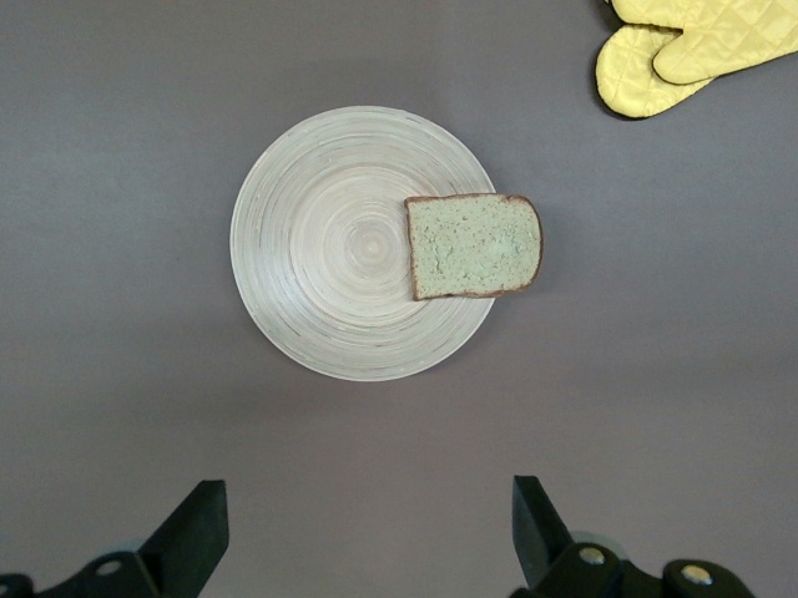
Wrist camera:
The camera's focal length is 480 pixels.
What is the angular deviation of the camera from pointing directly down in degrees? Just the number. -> 8
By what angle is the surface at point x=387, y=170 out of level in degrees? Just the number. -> 18
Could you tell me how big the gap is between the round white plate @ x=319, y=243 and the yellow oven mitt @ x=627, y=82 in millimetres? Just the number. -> 151
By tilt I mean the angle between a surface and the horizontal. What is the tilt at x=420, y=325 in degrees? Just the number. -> 13
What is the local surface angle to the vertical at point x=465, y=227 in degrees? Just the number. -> 72
